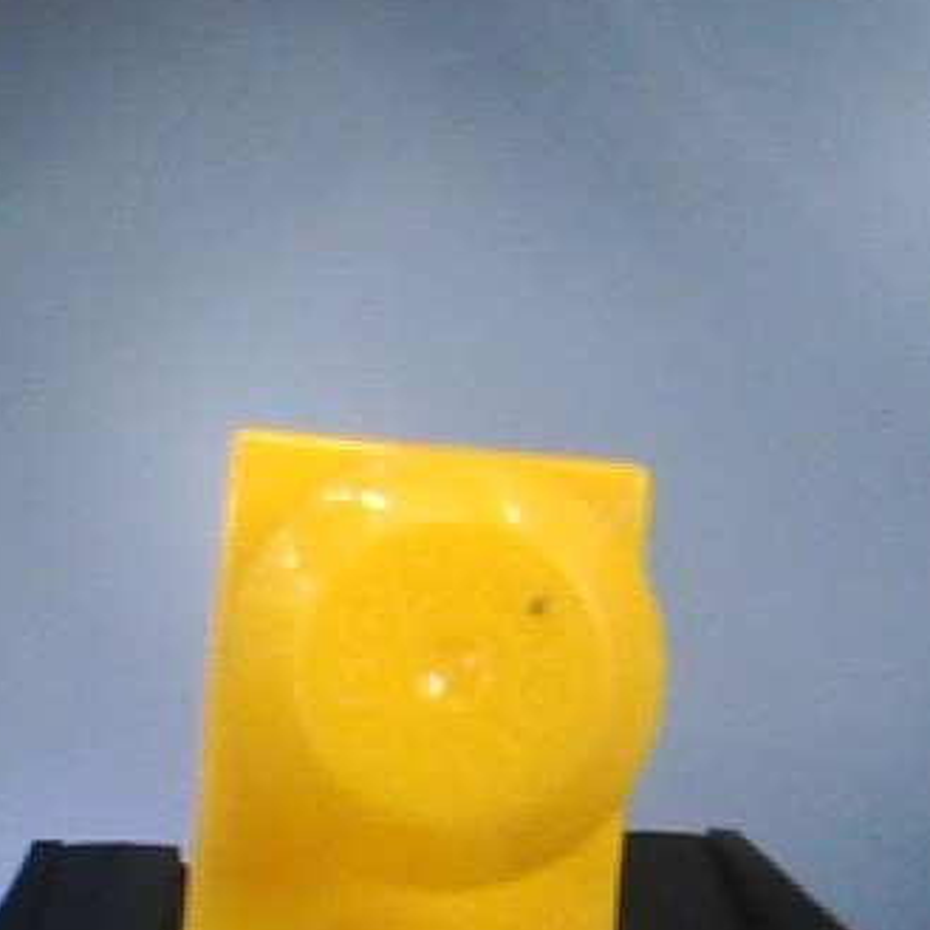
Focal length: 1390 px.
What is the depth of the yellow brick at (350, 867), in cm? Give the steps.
Real size ≈ 3.1 cm
Edges: (195, 859), (616, 883)
Size in the image = √((616 - 195)² + (883 - 859)²) = 422 px
Distance from the camera = focal length · real size / size in the image = 1390 · 3.1 / 422 = 10.2 cm
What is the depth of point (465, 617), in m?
0.097
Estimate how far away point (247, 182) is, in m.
1.329
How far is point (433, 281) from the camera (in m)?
1.299
